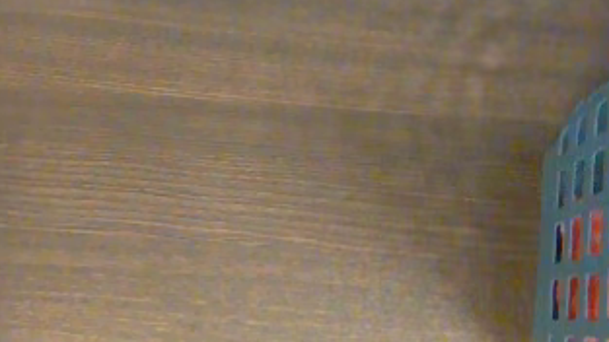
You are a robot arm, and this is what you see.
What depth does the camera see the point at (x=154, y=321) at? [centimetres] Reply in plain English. The estimated depth of the point at (x=154, y=321) from the camera is 42.5 cm.
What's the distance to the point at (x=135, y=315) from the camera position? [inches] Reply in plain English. The camera sees the point at (x=135, y=315) at a depth of 16.7 in.
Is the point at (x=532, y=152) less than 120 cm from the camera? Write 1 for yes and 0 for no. 1
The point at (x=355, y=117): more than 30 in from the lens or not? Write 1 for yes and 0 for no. 0
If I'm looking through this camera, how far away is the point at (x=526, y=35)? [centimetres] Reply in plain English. Seen from the camera, the point at (x=526, y=35) lies at a depth of 51.6 cm.
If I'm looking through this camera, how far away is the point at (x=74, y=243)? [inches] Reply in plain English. The point at (x=74, y=243) lies at roughly 16.9 in from the camera.
